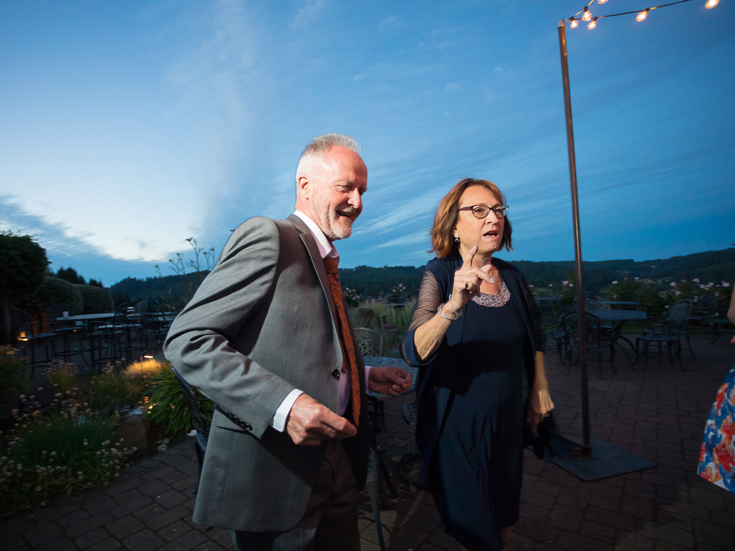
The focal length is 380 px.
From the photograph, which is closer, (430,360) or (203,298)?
(203,298)

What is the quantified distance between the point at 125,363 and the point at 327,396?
7285 millimetres

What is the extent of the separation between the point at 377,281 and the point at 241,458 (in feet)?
54.8

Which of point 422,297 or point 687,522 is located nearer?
point 422,297

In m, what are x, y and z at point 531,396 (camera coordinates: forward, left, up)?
(1.99, -0.84, -0.62)

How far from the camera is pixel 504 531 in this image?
75.7 inches

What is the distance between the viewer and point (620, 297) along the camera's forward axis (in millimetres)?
11960

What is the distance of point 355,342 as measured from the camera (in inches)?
53.5

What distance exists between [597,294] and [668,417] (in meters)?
9.94

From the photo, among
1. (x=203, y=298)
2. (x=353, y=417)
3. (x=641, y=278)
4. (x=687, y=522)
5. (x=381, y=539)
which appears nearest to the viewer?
(x=203, y=298)

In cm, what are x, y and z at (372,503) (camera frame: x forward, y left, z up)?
(243, -3, -146)

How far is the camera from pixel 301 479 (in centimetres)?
112

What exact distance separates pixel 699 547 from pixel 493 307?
222cm

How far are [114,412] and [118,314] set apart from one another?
512 centimetres

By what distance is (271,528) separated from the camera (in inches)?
42.1

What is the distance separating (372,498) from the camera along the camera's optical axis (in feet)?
7.94

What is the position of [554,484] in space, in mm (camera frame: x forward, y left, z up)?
(3275, -1576, -1768)

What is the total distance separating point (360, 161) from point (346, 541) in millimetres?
1306

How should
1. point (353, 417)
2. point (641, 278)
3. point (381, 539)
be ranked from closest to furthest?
point (353, 417), point (381, 539), point (641, 278)

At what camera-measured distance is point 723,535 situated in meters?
2.57

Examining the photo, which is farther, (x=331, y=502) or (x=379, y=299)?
(x=379, y=299)

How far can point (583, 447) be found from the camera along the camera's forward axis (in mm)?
3694

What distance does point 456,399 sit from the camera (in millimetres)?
1791
